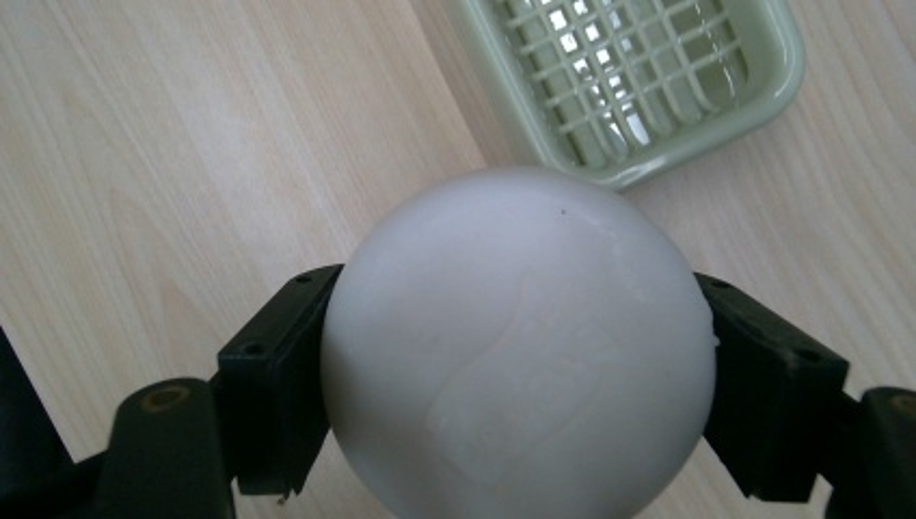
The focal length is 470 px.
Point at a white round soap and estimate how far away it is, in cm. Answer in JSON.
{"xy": [519, 344], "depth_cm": 6.7}
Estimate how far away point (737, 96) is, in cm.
15.2
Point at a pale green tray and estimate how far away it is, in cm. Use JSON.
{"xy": [631, 81], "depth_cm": 16.0}
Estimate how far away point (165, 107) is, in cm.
17.7
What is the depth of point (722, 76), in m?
0.157
